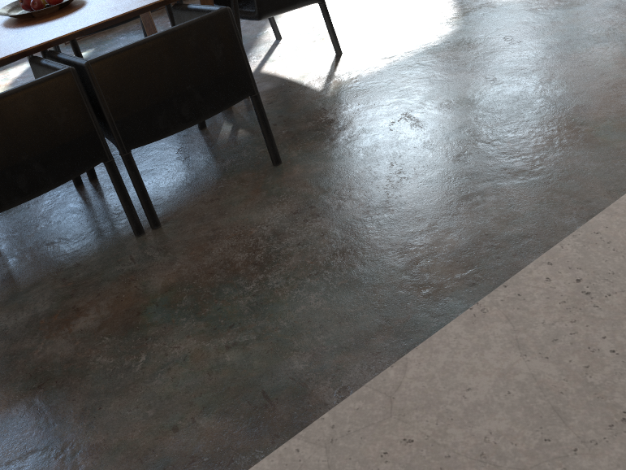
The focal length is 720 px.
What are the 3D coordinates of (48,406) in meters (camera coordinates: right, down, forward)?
(-0.84, 0.54, 2.28)

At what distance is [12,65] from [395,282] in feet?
14.4

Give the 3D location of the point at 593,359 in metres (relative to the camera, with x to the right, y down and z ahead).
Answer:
(0.30, 0.13, 0.78)

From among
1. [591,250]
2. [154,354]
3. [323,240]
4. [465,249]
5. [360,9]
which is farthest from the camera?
[360,9]

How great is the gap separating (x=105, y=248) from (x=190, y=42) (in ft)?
3.08

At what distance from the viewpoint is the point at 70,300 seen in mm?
2746

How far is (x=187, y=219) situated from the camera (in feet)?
10.2

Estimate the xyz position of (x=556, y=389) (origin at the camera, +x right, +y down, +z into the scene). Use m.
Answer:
(0.25, 0.16, 0.75)

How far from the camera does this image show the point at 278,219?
9.72 ft

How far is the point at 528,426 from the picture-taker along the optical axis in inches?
28.3

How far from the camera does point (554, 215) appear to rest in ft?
8.69

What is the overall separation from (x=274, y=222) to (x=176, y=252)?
0.41 meters

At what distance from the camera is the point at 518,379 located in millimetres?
772

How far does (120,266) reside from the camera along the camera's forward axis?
2.88 metres

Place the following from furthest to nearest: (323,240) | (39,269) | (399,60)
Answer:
1. (399,60)
2. (39,269)
3. (323,240)

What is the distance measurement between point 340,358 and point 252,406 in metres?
0.31

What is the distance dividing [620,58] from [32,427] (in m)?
3.19

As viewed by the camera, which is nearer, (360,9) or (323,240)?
(323,240)

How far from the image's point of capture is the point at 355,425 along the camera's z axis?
758 mm

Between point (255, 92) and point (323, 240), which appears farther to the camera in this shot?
point (255, 92)

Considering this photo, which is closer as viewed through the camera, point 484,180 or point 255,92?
point 484,180

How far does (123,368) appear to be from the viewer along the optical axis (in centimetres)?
236

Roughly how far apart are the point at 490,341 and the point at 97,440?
5.29ft
